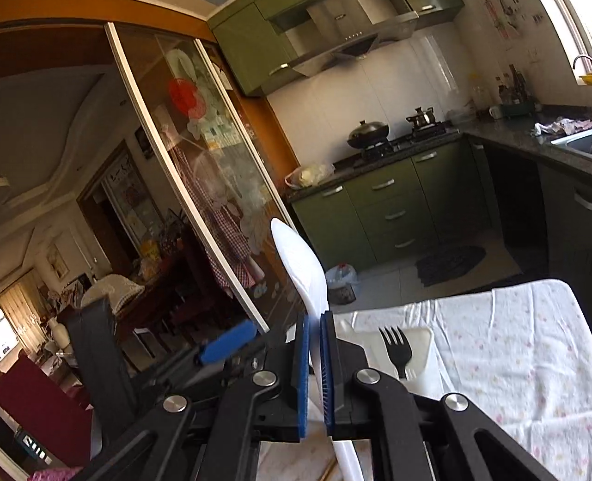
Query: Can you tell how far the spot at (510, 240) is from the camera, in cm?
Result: 123.7 centimetres
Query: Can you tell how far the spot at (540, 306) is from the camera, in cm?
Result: 30.8 centimetres
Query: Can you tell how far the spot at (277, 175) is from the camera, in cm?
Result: 198.2 centimetres
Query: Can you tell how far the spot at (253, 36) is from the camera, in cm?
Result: 165.5 centimetres
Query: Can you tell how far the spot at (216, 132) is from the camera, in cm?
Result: 149.2 centimetres
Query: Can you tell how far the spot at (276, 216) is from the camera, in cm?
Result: 181.5 centimetres
